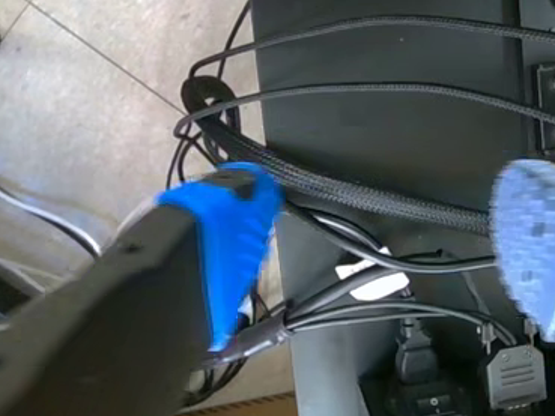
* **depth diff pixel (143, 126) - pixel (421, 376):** 0.469 meters
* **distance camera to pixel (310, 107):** 0.338 meters
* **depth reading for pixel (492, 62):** 0.338 meters
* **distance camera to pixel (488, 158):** 0.349 meters
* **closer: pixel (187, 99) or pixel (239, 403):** pixel (187, 99)
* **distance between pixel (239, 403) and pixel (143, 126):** 0.420 meters
